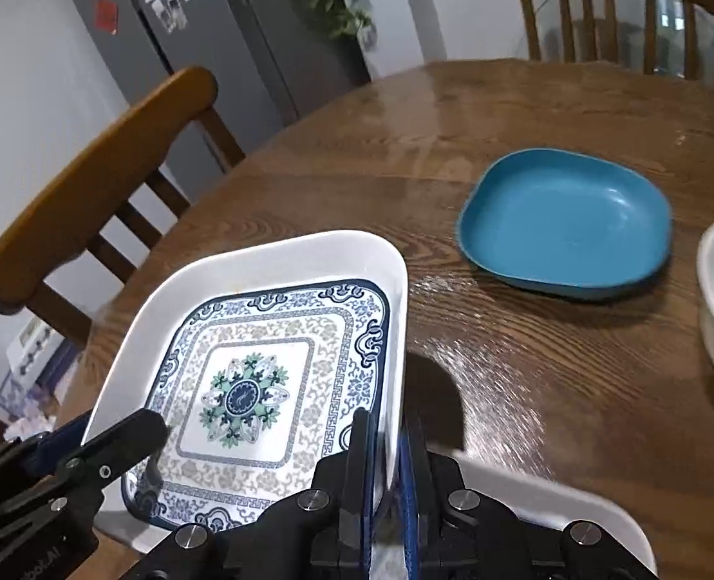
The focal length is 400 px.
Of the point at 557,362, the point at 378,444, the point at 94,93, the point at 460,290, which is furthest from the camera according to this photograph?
the point at 94,93

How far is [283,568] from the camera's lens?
2.14 inches

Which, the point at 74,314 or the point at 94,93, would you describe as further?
the point at 94,93

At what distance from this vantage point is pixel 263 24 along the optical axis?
3.057 feet

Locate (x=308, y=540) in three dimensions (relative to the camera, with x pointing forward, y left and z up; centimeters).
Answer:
(6.5, 1.0, -4.8)

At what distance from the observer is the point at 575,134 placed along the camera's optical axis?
310mm

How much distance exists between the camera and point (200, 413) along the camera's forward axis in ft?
0.466

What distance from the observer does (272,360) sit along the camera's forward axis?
0.146 m

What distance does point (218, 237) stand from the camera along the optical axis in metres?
0.366

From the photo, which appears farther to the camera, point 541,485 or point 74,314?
point 74,314

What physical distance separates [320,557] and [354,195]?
0.304 metres

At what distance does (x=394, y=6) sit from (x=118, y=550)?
1414mm

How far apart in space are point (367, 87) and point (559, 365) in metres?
0.485

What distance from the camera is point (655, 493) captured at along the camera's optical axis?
121 millimetres

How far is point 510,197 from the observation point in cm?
26.0

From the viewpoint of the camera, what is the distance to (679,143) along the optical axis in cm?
26.4

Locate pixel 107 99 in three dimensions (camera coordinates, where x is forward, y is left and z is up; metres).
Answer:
(1.322, 1.082, 0.838)

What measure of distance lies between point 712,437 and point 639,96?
39.7 cm

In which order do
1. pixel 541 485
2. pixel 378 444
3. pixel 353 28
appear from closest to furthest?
pixel 378 444, pixel 541 485, pixel 353 28

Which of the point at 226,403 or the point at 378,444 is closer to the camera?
the point at 378,444

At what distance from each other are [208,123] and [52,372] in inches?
56.05

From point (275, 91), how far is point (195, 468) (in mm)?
1145

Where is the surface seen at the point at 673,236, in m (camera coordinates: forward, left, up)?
(0.205, -0.213, 0.042)
